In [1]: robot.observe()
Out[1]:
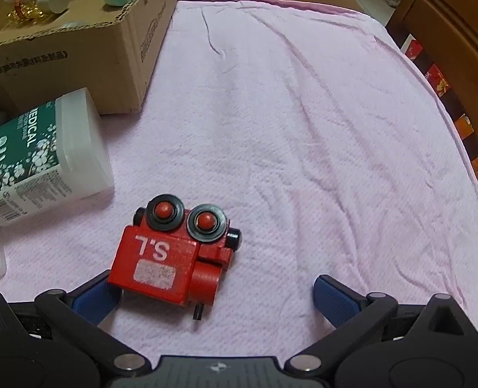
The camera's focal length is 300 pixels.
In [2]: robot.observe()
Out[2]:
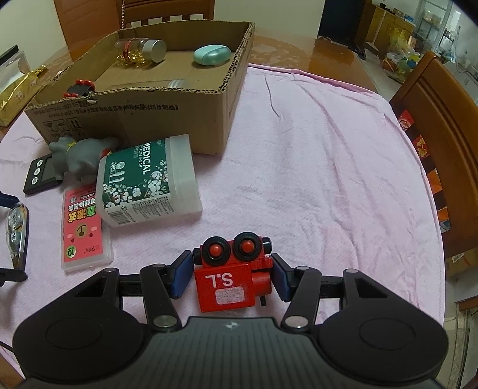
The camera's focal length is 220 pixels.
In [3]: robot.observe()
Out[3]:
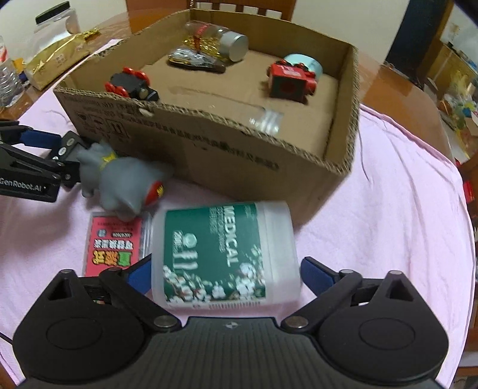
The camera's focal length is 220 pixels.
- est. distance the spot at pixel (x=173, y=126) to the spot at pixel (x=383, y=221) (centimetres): 19.7
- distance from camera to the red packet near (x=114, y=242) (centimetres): 15.0
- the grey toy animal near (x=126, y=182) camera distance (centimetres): 13.5
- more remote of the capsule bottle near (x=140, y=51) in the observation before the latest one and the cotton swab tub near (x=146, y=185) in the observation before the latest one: capsule bottle
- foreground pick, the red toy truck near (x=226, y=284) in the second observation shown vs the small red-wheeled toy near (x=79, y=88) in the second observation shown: red toy truck
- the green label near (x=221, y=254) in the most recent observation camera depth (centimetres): 12.0
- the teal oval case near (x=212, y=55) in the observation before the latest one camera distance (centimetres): 27.1
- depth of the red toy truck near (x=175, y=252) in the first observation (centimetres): 12.7
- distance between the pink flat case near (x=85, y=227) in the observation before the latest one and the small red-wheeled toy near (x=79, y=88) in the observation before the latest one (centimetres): 17.4
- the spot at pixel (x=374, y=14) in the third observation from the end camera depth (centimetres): 208.7
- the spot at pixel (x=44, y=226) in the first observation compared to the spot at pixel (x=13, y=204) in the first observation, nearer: spot at pixel (x=13, y=204) in the first observation
